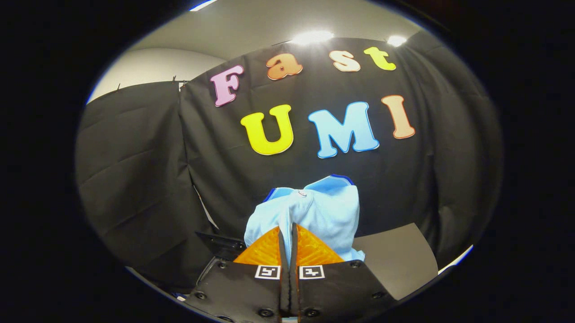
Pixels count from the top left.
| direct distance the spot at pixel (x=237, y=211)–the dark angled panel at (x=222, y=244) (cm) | 50 |
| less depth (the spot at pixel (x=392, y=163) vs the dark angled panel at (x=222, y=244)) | dark angled panel at (x=222, y=244) |
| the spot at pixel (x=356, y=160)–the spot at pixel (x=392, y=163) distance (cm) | 23 |
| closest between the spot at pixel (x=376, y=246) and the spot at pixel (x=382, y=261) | spot at pixel (x=382, y=261) |
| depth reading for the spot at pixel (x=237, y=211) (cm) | 93 |
